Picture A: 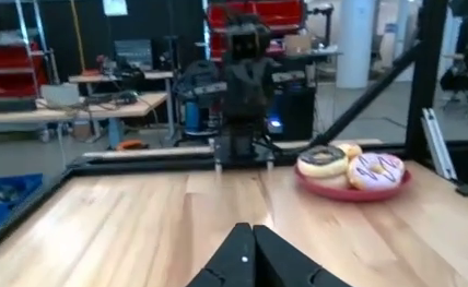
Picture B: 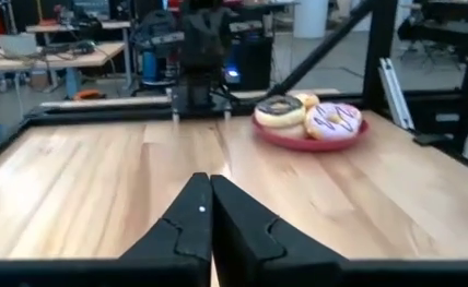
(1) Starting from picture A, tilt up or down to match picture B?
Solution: Down.
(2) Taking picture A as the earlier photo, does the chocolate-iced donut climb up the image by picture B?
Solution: Yes.
